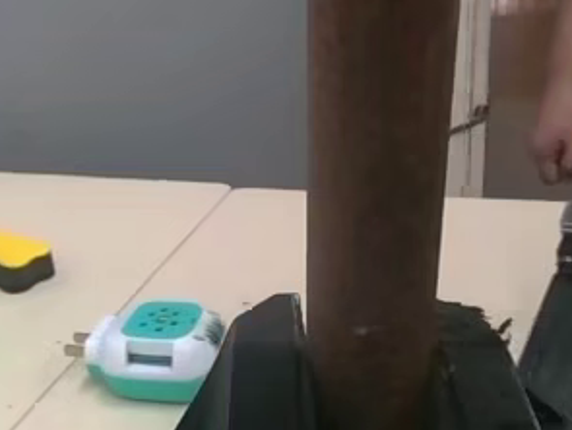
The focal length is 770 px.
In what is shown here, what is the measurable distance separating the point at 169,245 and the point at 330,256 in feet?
1.565

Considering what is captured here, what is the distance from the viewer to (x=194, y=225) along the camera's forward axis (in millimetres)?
573

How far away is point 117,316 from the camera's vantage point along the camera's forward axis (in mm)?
374

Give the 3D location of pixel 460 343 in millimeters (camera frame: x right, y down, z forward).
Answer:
(18, 13, 77)

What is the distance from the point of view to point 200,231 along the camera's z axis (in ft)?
1.838

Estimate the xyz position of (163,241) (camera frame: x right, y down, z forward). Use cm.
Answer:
(-8.7, 2.0, 54.8)

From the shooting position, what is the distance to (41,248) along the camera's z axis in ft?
1.618

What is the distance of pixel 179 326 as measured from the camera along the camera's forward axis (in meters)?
0.358

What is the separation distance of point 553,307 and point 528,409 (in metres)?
0.129

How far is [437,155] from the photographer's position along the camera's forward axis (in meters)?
0.068

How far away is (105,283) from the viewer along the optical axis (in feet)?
1.600

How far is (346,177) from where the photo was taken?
2.68 inches

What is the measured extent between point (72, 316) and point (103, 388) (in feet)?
0.268

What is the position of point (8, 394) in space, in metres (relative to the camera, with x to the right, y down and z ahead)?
(-0.139, 0.091, 0.379)

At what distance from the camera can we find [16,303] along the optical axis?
1.533 ft
